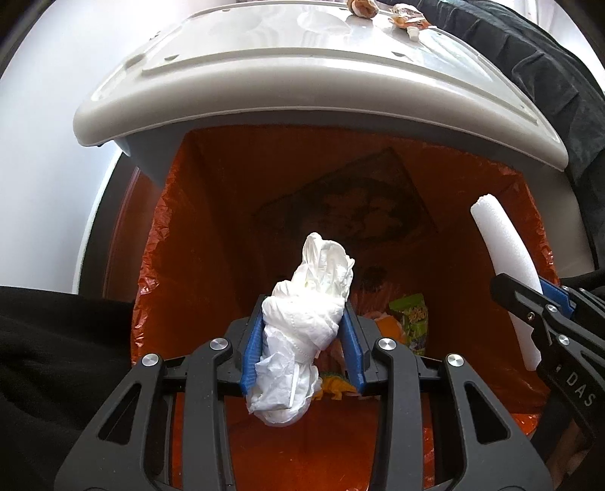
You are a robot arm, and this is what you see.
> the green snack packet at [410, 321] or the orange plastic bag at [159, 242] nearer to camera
the orange plastic bag
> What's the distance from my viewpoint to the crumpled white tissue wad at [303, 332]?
roughly 8.7 cm
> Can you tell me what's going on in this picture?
A black gripper with blue pads holds a crumpled white bundle over an open bin lined with a reddish-orange bag, while a second gripper at the right is beside a white foam-like stick.
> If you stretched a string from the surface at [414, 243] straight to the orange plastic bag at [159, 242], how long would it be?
roughly 32.6 cm
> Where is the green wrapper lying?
It is inside the bin, in the reddish-orange liner bag.
